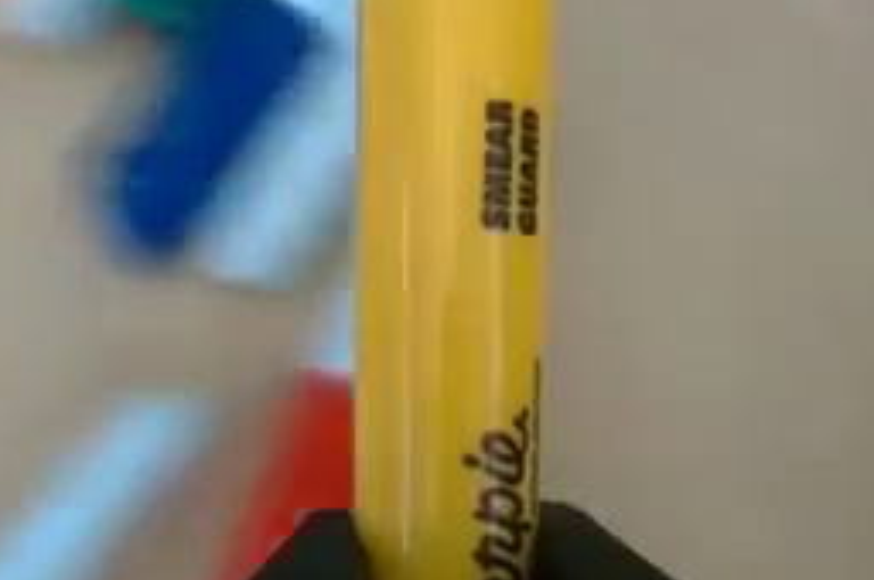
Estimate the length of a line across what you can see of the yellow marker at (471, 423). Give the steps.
Physical span ≈ 1.5 cm
Edges: (357, 422), (538, 425)
Span in the image = √((538 − 357)² + (425 − 422)²) = 181 px
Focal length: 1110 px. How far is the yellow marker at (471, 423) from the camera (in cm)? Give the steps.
Depth = focal length × physical span / span in the image = 1110 × 1.5 / 181 = 9.2 cm
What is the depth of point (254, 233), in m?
0.14
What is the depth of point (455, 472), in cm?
8.9
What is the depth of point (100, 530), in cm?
13.5
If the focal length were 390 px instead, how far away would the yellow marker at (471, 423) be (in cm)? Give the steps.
Depth = focal length × physical span / span in the image = 390 × 1.5 / 181 = 3.2 cm
